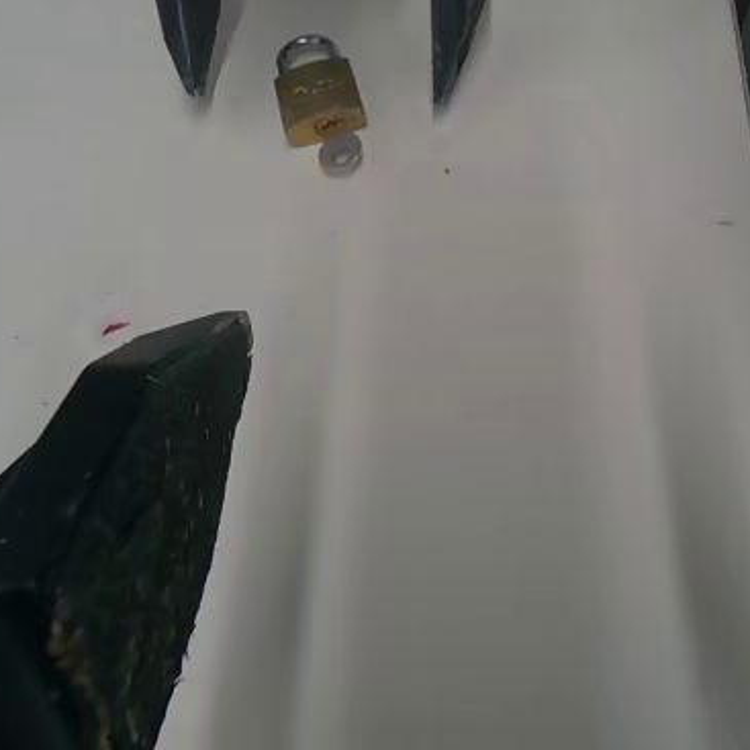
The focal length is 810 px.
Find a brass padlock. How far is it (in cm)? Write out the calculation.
Pixel: (321, 107)
Endpoints: (279, 99), (352, 76)
Size in the image = √((352 − 279)² + (99 − 76)²) = 77 px
True size ≈ 2.2 cm
Distance from the camera = focal length × true size / size in the image = 810 × 2.2 / 77 = 23.1 cm
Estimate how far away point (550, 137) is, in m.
0.225
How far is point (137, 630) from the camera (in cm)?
6.7
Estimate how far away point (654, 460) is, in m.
0.179
